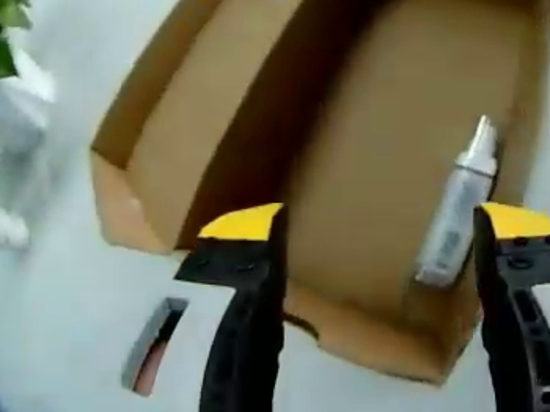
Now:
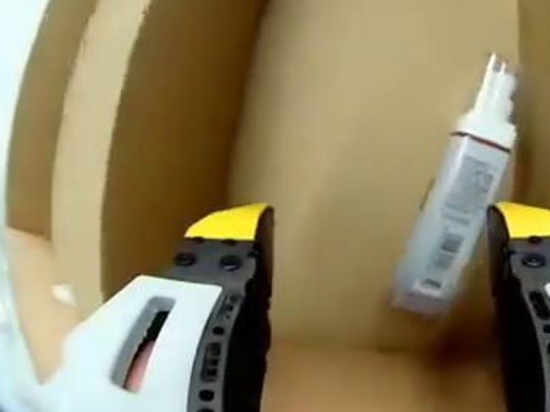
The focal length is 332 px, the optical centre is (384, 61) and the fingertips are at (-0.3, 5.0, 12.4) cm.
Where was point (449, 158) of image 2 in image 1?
[451, 182]
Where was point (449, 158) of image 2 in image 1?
[451, 182]
